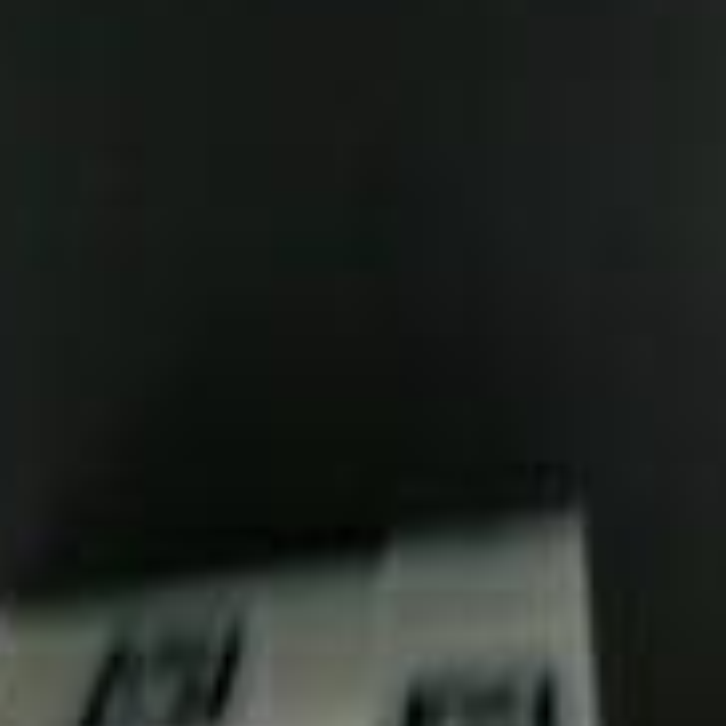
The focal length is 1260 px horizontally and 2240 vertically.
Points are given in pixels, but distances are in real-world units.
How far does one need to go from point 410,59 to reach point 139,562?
0.201 feet

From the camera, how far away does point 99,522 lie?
20.1 cm

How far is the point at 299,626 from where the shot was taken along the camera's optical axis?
0.618 ft

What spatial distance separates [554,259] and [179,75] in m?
0.057

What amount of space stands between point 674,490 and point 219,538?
7.1 centimetres

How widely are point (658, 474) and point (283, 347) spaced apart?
5.9 centimetres

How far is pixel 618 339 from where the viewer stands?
18.8 centimetres

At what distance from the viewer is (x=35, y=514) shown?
20.2 cm

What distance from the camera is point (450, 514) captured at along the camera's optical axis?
19.5 centimetres

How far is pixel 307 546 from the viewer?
0.653ft

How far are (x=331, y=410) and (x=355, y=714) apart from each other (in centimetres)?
3.4

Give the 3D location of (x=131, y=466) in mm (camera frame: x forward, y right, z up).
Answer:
(200, -35, -9)

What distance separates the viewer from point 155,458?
0.199 metres

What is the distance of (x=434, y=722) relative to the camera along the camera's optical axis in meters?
0.164

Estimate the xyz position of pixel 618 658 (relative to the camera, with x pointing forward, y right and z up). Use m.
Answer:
(0.196, 0.040, -0.026)

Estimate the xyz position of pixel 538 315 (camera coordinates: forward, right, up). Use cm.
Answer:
(18.9, 2.6, 0.4)

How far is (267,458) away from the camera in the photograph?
19.7cm

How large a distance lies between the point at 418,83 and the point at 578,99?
0.077ft
